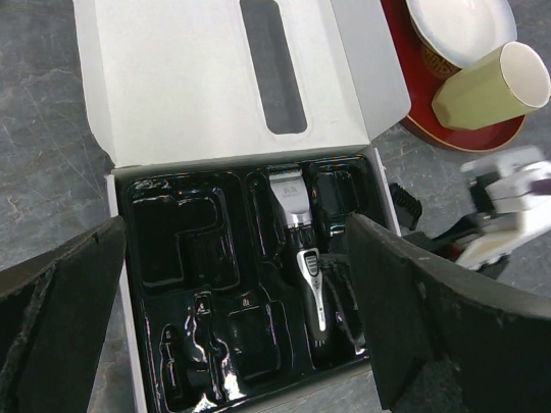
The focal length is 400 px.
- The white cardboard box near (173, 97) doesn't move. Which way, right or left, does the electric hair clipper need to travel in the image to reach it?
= left
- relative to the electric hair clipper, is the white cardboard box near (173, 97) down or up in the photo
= up
